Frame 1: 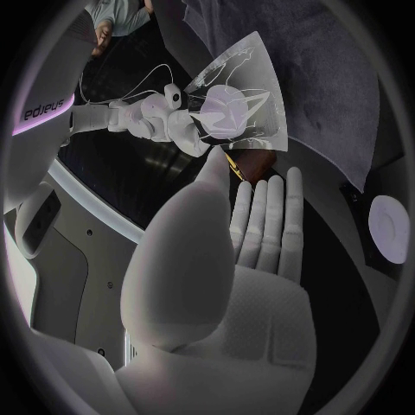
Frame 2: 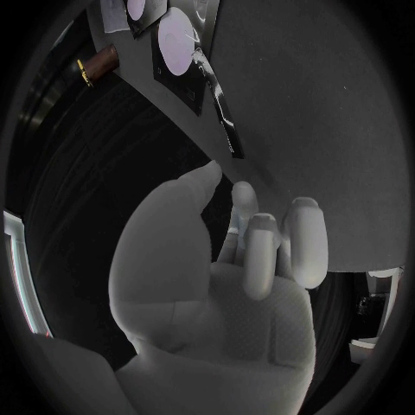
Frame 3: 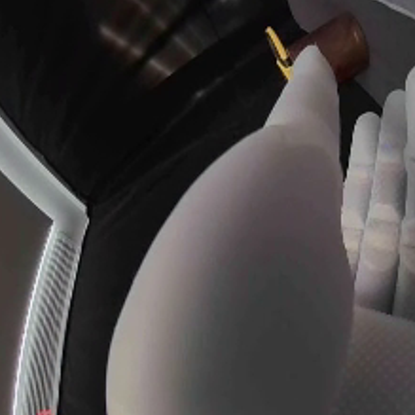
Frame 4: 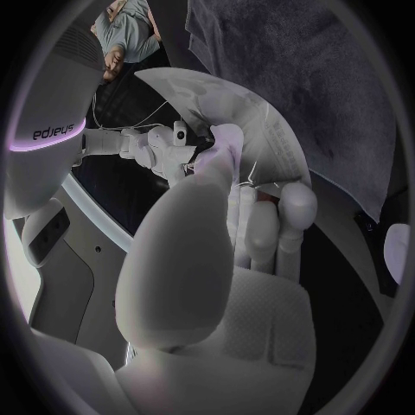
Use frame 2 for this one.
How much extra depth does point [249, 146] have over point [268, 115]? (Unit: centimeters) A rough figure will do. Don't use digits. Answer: Five centimetres.
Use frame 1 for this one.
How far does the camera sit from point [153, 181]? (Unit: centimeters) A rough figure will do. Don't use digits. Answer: One hundred forty centimetres.
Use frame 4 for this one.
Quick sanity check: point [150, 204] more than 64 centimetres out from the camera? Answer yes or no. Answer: Yes.
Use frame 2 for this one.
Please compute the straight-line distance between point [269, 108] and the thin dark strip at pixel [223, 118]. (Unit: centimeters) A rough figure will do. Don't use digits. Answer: Seven centimetres.
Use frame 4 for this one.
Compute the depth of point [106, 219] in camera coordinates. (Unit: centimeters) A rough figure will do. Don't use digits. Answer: One hundred thirty-three centimetres.
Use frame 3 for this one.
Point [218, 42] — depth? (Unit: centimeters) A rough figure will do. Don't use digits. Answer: One hundred thirty-four centimetres.
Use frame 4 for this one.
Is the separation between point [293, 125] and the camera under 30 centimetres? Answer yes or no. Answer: Yes.
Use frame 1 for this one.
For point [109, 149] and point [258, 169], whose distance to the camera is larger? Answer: Point [109, 149].
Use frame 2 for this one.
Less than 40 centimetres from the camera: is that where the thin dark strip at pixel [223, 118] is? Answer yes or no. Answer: Yes.
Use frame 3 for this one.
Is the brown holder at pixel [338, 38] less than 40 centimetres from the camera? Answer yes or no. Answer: Yes.
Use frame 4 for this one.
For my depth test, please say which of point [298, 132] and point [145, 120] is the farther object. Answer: Point [145, 120].
